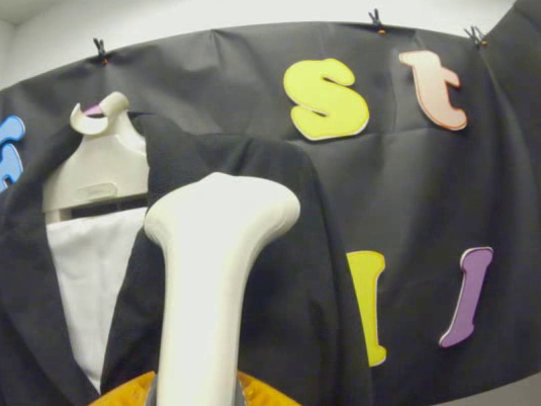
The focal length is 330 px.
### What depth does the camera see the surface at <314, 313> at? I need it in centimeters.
About 26.3 cm

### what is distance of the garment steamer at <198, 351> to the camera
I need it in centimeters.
About 10.5 cm

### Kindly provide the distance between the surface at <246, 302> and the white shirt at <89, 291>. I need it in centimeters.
About 13.9 cm

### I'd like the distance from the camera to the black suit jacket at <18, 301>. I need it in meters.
About 0.226 m

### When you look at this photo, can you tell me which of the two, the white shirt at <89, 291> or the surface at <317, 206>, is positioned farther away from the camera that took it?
The surface at <317, 206>

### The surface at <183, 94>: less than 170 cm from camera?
Yep

